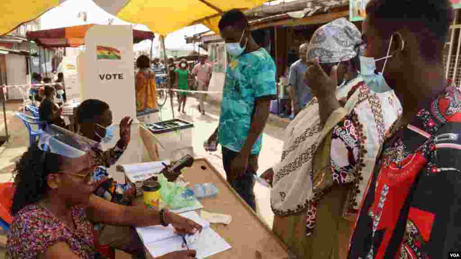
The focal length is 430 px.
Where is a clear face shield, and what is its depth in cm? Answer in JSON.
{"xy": [70, 150], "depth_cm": 145.5}
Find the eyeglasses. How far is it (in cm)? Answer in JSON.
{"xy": [83, 174], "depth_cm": 148.4}
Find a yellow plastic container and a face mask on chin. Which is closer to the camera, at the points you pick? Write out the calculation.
Yellow plastic container: pixel (151, 194), depth ≈ 171.5 cm
Face mask on chin: pixel (370, 73), depth ≈ 124.8 cm
Compare the depths: 124.8 < 171.5
Closer: face mask on chin
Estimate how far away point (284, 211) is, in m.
1.570
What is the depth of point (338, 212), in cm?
144.4
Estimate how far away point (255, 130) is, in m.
2.128
